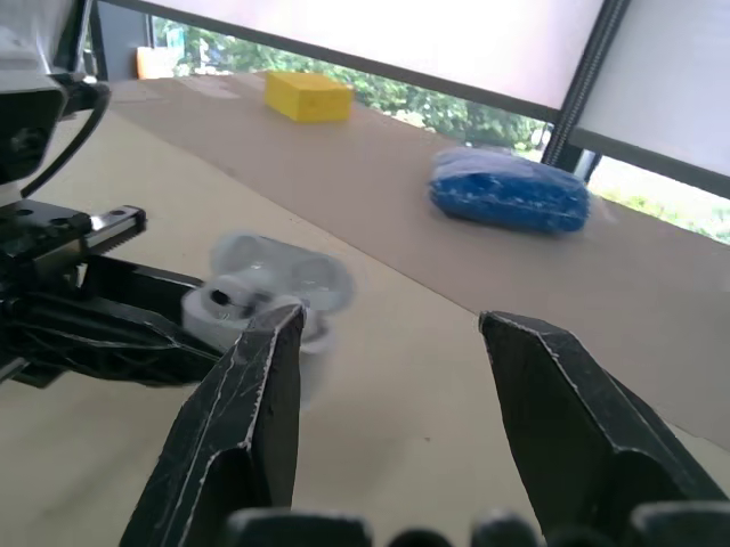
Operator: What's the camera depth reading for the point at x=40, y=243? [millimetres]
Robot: 151mm.
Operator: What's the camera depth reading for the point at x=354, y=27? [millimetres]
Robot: 887mm.
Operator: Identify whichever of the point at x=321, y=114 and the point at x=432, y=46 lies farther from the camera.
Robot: The point at x=432, y=46.
